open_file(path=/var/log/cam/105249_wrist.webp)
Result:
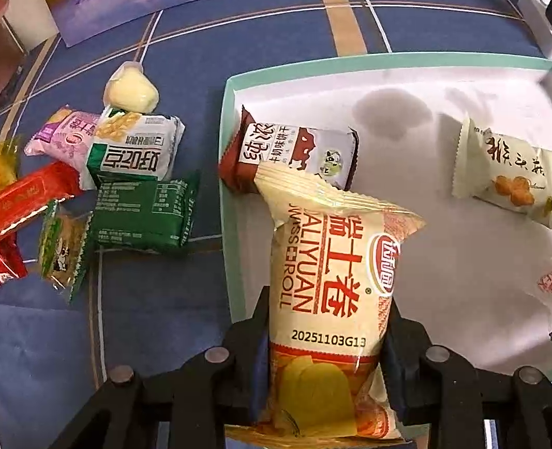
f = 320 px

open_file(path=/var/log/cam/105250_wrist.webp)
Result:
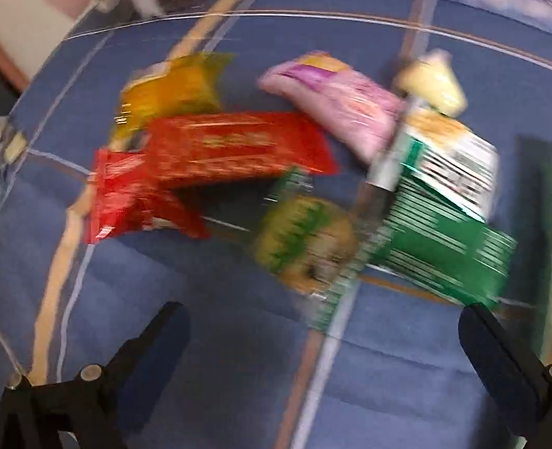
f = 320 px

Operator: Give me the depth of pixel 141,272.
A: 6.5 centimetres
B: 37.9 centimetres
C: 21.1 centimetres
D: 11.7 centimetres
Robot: C
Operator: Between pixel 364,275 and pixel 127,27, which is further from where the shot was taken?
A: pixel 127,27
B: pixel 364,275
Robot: A
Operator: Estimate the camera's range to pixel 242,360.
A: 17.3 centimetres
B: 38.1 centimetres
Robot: A
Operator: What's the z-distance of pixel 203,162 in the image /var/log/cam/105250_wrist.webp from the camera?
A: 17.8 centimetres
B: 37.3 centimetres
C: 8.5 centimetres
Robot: A
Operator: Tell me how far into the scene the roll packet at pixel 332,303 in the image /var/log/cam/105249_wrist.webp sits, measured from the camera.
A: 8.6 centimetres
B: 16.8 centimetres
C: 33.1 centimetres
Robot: A
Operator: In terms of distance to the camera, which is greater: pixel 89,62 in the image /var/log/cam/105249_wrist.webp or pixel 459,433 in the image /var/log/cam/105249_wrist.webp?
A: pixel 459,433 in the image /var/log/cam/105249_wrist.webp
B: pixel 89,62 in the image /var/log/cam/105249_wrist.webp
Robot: B
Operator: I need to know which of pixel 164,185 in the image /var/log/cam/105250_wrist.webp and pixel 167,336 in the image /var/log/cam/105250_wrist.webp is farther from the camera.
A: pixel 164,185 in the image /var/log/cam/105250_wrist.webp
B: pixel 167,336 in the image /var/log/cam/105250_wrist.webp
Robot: A
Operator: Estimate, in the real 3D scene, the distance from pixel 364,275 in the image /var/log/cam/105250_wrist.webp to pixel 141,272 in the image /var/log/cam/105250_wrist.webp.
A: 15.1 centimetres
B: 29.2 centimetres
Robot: A
